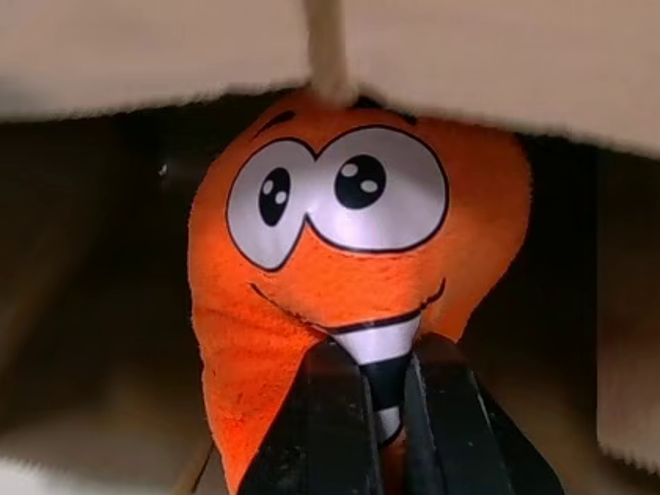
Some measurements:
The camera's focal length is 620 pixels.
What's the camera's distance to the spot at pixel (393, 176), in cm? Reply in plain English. The depth of the spot at pixel (393, 176) is 9.2 cm.
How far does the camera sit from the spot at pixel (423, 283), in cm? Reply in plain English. The distance from the camera to the spot at pixel (423, 283) is 9.2 cm.
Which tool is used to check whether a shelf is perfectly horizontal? A spirit level
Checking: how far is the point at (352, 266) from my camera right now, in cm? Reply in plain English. The camera sees the point at (352, 266) at a depth of 9.0 cm.
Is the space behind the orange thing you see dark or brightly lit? Dark
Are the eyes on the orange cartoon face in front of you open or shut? Open
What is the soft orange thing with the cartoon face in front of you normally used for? Playing or cuddling
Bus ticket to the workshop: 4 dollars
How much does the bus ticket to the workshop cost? 4 dollars
